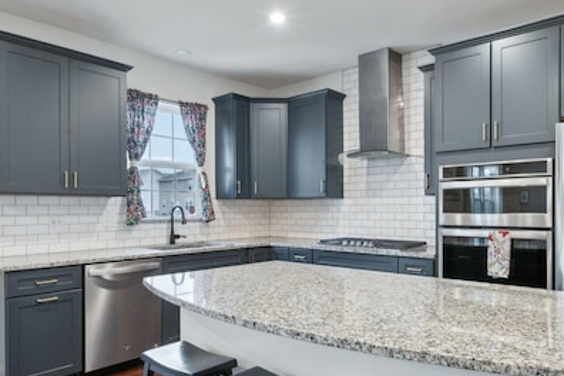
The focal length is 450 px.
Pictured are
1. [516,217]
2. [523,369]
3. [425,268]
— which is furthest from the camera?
[425,268]

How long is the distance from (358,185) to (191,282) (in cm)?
282

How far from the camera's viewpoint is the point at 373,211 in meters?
4.52

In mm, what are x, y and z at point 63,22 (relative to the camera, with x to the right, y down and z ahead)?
(-1689, -1283, 3684)

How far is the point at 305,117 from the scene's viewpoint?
4.75 meters

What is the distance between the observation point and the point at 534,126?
289cm

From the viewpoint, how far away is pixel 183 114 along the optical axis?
4709 millimetres

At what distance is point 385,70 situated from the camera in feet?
13.4

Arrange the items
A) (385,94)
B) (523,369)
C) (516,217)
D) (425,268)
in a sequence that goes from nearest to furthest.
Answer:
1. (523,369)
2. (516,217)
3. (425,268)
4. (385,94)

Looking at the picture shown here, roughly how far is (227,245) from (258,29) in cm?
194

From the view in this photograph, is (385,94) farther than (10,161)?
Yes

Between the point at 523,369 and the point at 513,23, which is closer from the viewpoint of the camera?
the point at 523,369

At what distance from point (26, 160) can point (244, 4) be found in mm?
1907

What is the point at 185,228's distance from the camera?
4724 mm

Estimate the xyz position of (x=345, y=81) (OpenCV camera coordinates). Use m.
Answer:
(0.68, -1.12, 4.80)

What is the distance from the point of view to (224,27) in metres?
3.73

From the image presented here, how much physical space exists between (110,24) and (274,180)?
209cm

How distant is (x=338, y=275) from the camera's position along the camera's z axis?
2.35m

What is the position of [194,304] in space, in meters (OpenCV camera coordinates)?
(-0.33, 0.45, 1.73)

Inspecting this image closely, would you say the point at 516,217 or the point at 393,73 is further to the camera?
the point at 393,73

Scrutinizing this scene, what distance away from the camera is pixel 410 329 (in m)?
1.32

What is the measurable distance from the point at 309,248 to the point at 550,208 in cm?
208

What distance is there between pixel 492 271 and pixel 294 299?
5.77 ft
